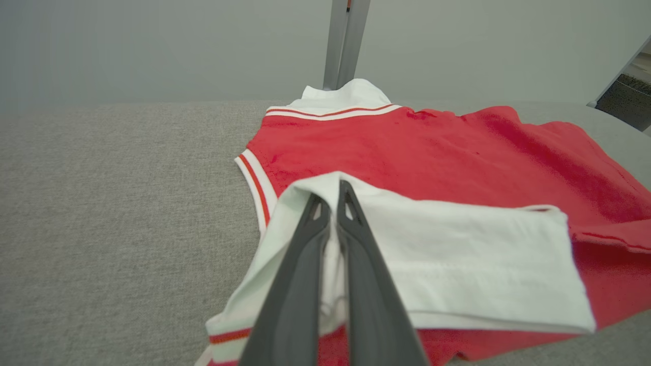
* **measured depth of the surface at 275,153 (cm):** 20
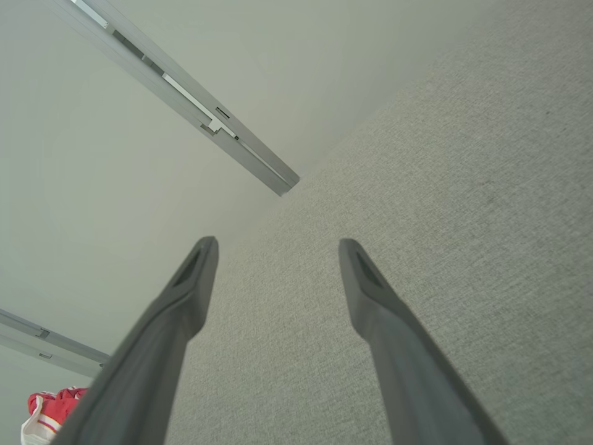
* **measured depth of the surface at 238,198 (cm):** 79
